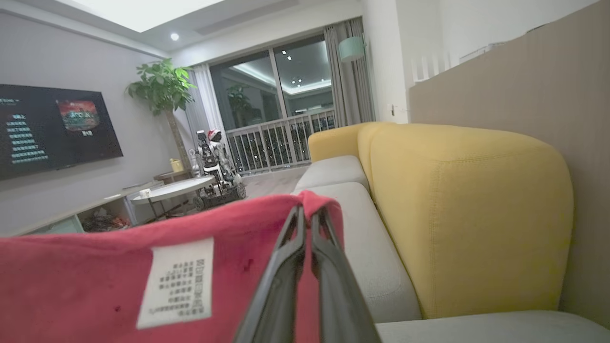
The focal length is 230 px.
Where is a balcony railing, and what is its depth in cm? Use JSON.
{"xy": [280, 142], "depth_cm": 400.1}
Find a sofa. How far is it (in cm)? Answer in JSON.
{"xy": [467, 214], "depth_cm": 45.6}
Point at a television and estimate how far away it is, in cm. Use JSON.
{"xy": [52, 126], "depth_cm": 207.5}
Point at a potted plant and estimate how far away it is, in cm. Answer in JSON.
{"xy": [162, 88], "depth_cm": 325.2}
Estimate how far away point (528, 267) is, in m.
0.447
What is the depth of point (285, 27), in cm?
333.2
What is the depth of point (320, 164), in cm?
237.2
